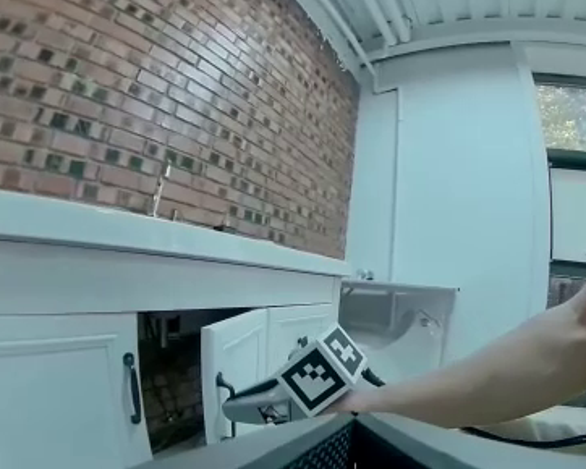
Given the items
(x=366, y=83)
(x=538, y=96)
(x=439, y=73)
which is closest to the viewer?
(x=538, y=96)

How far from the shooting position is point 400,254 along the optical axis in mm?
1584

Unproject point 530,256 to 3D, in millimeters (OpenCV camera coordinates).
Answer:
(1428, 52, 1068)

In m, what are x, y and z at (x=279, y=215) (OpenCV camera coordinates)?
(-0.074, -0.100, 1.354)

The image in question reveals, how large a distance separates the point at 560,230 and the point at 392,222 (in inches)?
46.93

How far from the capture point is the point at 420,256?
1.499 meters

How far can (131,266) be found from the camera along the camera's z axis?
38.0cm

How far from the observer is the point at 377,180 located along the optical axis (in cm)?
180.7

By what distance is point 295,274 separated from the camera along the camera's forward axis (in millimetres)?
680

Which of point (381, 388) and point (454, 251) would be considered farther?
point (454, 251)

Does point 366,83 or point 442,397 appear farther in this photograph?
point 366,83

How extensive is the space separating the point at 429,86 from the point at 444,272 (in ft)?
4.934

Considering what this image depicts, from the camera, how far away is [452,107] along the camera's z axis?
5.136ft

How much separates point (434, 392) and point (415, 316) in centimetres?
101.1

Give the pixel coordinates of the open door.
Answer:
(235, 364)

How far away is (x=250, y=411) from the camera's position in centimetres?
26.4

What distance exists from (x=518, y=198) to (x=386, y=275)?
3.460 ft

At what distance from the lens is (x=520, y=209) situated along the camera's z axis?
116.2 centimetres
